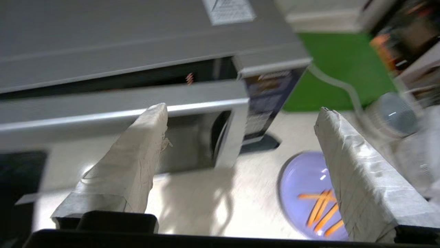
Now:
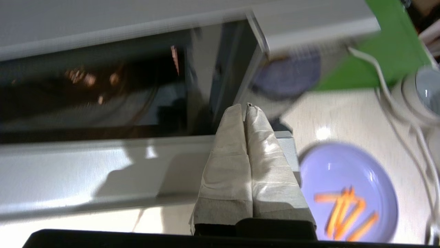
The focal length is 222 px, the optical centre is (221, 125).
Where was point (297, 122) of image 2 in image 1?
[285, 135]
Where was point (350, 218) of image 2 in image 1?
[327, 213]
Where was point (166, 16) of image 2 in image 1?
[189, 56]
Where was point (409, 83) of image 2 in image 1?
[375, 106]
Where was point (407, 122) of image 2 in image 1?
[379, 137]
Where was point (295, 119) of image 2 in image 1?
[284, 132]
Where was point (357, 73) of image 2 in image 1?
[335, 98]
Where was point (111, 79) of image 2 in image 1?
hidden
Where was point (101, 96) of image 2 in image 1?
hidden
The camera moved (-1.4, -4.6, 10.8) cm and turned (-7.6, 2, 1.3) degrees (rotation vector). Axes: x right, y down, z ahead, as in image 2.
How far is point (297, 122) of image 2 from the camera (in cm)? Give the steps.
Match in image 1: (285, 135)
Lens distortion: small
Without the rotation = (285, 135) rotated by (7.6, -2, -1.3) degrees = (277, 104)
Shift in x = 277 - 297 = -20 px
Pixels from centre = 277 - 221 = 56 px
Depth = (focal length * move right - pixels from centre * move ahead) / shift = (222 * (-1.4) - 56 * 10.8) / (-20) = (-310.8 - 604.8) / (-20) = -915.6 / (-20) = 45.8 cm
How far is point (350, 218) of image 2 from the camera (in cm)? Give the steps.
Match in image 1: (327, 213)
Lens distortion: small
Without the rotation = (327, 213) rotated by (7.6, -2, -1.3) degrees = (315, 177)
Shift in y = 177 - 218 = -41 px
Pixels from centre = 177 - 125 = 52 px
Depth = (focal length * move down - pixels from centre * move ahead) / shift = (222 * (-4.6) - 52 * 10.8) / (-41) = (-1021.2 - 561.6) / (-41) = -1582.8 / (-41) = 38.6 cm
